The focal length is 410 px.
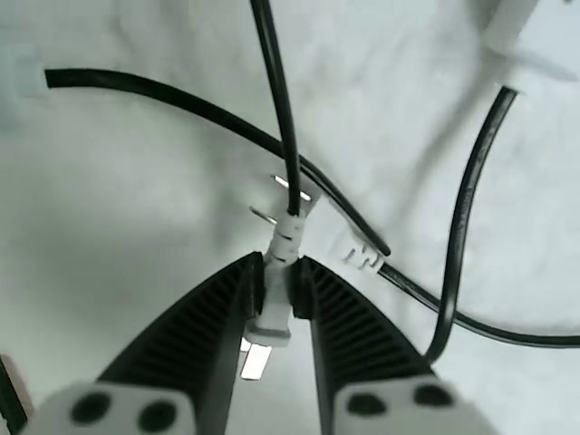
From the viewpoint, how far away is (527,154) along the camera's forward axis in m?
0.14

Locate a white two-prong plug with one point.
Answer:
[271, 312]

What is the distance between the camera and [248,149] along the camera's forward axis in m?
0.14

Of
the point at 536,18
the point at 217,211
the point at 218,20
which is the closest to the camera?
the point at 536,18

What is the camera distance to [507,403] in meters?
0.18

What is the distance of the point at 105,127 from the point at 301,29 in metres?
0.07

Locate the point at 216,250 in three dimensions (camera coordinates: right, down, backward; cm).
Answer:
(-2.6, 1.5, -15.8)

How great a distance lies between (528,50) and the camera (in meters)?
0.11

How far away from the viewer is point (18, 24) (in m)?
0.13

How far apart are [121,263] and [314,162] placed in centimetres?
8.4

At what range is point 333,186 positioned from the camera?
5.62 inches

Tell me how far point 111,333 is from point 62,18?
0.12 meters

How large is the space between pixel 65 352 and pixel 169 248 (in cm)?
7.1

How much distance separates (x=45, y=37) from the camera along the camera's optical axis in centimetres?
13.1

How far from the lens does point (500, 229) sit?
150 mm

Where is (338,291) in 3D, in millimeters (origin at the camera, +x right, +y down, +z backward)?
(15, 22, -112)

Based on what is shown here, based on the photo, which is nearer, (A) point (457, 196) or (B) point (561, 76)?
(B) point (561, 76)

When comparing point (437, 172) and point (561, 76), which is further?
point (437, 172)
